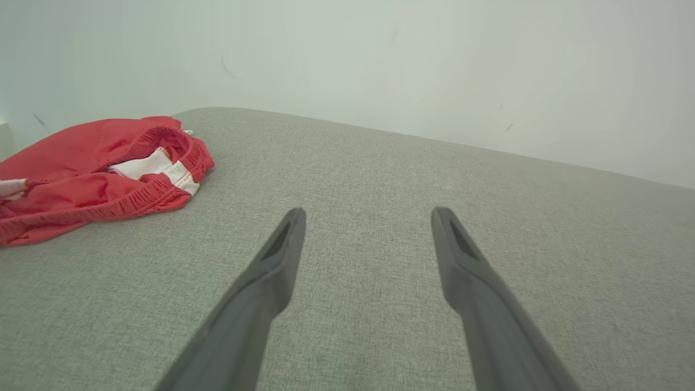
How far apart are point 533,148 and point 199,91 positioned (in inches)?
27.57

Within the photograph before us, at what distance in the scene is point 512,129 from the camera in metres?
0.624

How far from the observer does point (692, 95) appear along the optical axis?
0.546 metres

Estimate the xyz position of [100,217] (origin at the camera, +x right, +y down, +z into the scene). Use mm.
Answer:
(-188, 17, 242)

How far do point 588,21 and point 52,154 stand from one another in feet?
2.563

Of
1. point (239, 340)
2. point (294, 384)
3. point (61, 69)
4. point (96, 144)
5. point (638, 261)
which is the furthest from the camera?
point (61, 69)

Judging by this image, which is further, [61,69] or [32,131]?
[32,131]

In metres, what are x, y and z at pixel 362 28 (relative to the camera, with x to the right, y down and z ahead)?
(0.028, -0.298, 0.570)

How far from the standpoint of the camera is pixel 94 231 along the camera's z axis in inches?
9.56

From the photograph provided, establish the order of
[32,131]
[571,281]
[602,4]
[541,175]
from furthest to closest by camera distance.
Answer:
[32,131], [602,4], [541,175], [571,281]

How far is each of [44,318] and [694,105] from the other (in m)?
0.971

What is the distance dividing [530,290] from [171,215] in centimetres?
29.0

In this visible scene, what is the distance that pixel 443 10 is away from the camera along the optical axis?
54.0 cm

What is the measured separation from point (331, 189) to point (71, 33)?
2.288 ft

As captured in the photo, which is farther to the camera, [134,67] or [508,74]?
[134,67]

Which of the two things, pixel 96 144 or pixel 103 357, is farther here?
pixel 96 144

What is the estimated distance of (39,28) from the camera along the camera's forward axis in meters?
0.632

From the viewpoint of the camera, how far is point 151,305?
19.8 cm

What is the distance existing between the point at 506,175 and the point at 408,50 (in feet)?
1.052

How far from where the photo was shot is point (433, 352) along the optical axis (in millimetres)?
188

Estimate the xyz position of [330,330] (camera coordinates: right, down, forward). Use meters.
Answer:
(-0.010, 0.085, 0.194)

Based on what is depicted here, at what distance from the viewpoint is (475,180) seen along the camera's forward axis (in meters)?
0.354

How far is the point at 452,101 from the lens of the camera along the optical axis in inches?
24.07
